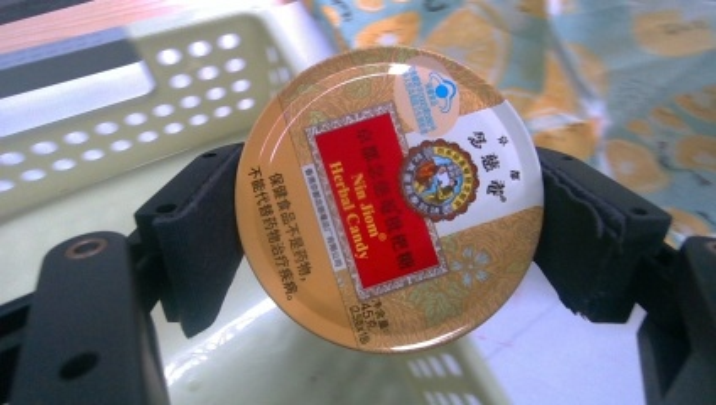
The depth at the basket at column 85, row 164 is 0.208 metres.
The real-world width of the round orange tin is close to 0.064 metres.
The depth at the round orange tin is 0.076 metres.
